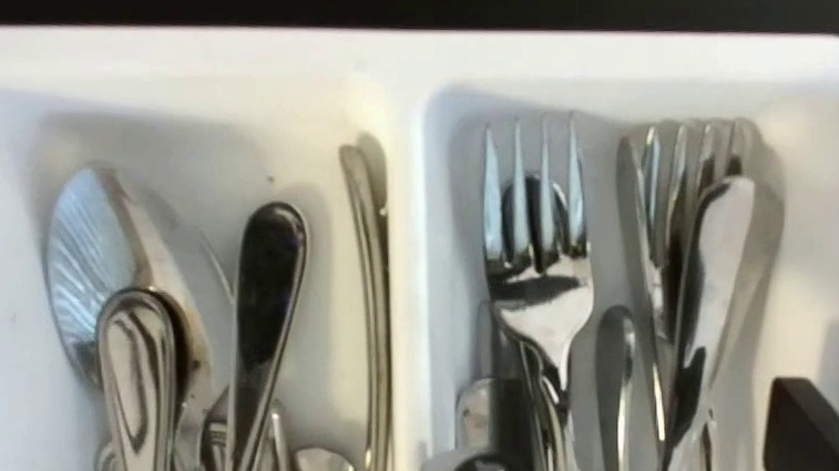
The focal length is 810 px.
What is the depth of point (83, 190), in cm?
17.4
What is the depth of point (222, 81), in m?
0.16
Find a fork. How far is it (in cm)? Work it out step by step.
Pixel: (535, 239)
Edge pixels: (501, 323), (590, 314)
Apparent span = sqrt((590 - 501)^2 + (323 - 314)^2) = 89 px
Real span: about 2.2 cm
Depth = focal length * real span / apparent span = 810 * 2.2 / 89 = 20.0 cm
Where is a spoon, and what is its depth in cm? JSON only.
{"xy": [122, 245], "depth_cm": 17.7}
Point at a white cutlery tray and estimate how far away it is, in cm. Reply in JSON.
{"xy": [216, 110], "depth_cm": 17.3}
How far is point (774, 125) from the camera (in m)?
0.18
